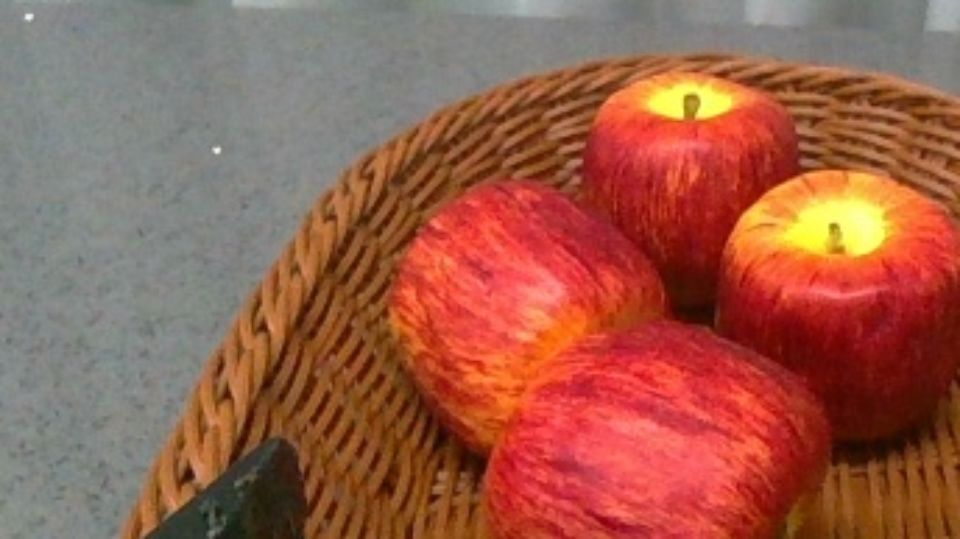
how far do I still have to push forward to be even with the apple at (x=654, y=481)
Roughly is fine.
3 inches in the pointing direction.
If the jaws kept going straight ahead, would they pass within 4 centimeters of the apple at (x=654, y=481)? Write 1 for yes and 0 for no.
0
